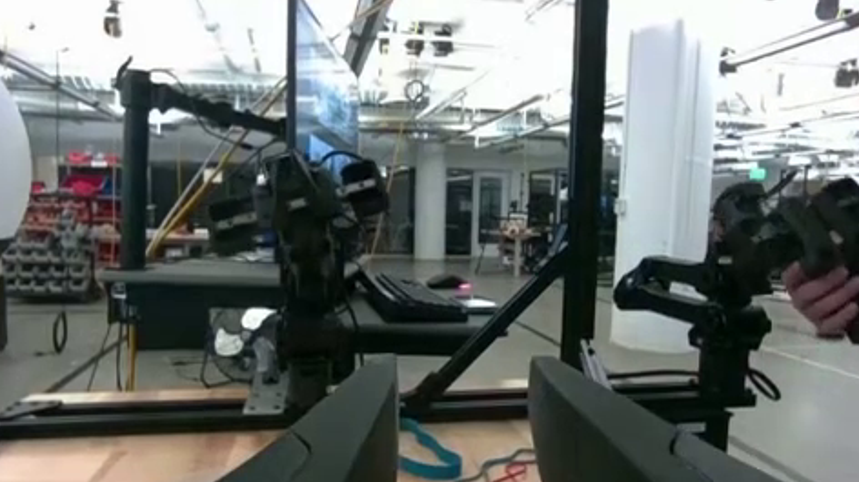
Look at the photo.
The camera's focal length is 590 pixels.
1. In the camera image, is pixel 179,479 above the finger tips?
No.
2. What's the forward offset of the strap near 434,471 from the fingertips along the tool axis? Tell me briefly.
The strap near 434,471: 30.0 cm.
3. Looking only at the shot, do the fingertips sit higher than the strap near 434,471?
Yes.
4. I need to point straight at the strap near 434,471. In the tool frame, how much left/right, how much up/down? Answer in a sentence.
It's 0.6 cm right and 25.6 cm down in the gripper's frame.
